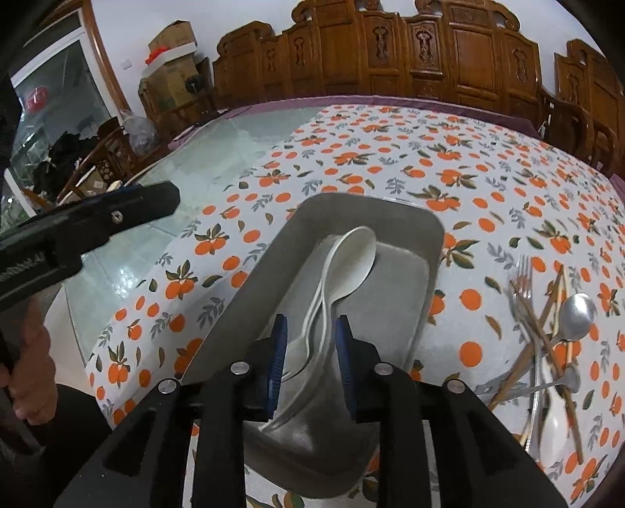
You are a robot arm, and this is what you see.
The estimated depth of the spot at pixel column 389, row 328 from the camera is 175mm.
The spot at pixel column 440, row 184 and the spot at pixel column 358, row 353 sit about 275mm from each other.
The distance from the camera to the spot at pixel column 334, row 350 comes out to 175mm.
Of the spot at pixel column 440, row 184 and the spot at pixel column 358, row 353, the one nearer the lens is the spot at pixel column 358, row 353.
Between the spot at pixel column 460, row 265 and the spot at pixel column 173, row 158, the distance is 811mm.
